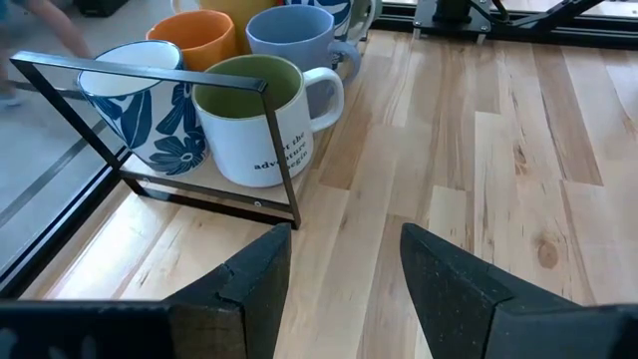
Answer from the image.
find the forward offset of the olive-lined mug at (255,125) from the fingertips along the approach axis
5.8 in forward.
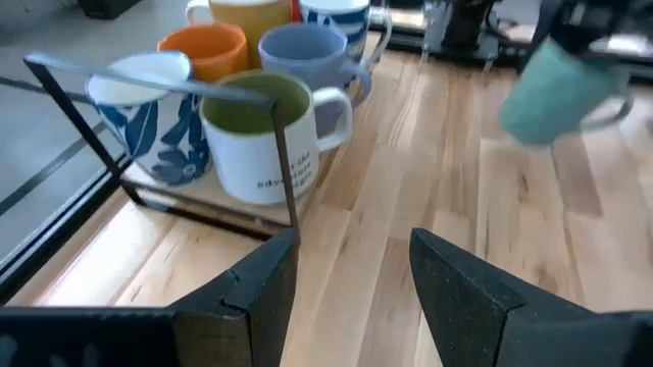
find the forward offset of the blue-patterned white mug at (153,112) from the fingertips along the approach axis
6.4 in forward.
